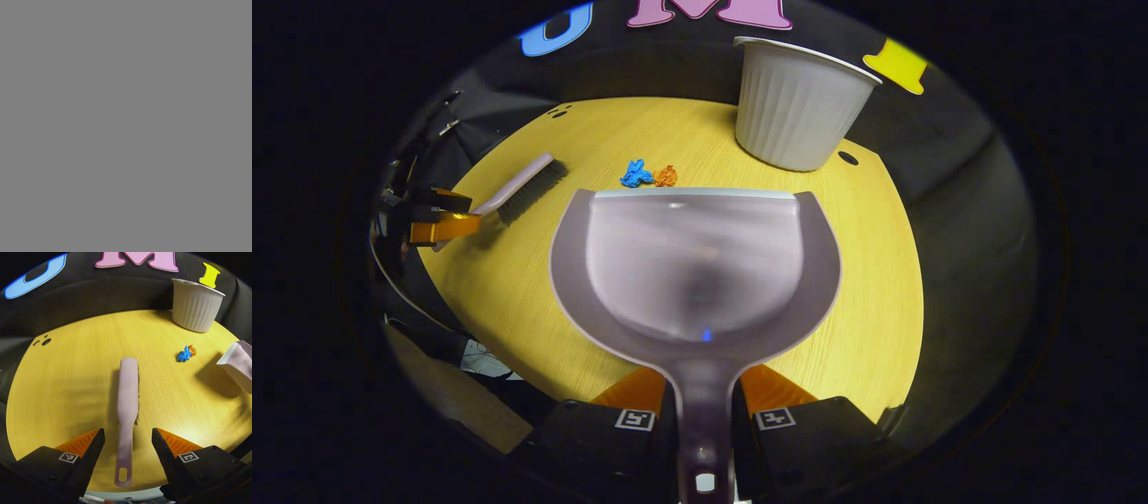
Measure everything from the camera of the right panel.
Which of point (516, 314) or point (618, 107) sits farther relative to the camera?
point (618, 107)

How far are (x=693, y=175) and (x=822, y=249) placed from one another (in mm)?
230

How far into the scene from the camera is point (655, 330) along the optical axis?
0.158m

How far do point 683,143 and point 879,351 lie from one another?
47.9 centimetres

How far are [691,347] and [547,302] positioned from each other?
0.193 metres

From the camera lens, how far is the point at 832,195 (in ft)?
1.003

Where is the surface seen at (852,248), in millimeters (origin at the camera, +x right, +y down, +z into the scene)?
(208, -15, 261)

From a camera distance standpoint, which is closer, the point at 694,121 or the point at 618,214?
the point at 618,214

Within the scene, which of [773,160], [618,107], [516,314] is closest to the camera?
[516,314]

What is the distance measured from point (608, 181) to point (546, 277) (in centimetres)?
18.6

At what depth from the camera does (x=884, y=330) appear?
0.672 ft

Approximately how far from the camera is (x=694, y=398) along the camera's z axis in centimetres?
9.2

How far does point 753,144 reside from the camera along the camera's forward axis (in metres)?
0.310

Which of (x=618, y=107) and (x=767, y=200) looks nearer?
(x=767, y=200)

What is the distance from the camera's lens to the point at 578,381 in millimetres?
180

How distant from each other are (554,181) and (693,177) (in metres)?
0.248

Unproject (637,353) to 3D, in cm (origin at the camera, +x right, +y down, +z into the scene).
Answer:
(-4.0, 6.8, 12.4)

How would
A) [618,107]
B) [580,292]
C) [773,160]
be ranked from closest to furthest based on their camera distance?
[580,292]
[773,160]
[618,107]

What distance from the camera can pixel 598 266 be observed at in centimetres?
16.7

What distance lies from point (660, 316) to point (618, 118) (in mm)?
509

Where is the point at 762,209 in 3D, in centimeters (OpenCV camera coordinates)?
(5.0, -4.5, 17.7)

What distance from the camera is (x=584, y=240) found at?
0.556 feet

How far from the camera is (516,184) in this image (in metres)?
0.235
